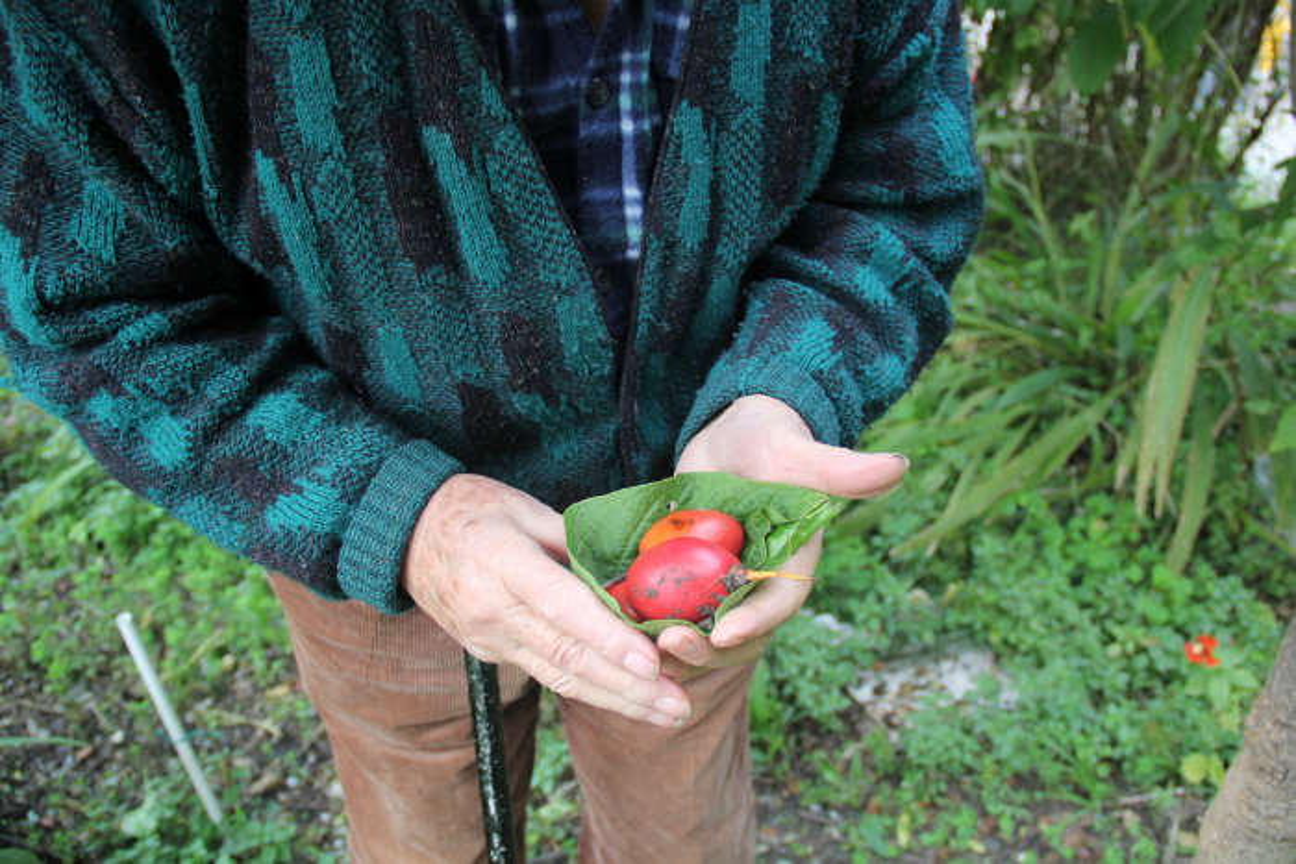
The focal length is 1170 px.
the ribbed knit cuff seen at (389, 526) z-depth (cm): 63.9
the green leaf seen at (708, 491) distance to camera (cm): 67.1
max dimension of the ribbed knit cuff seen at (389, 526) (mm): 94
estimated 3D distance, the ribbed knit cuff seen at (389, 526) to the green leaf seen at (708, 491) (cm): 18.0
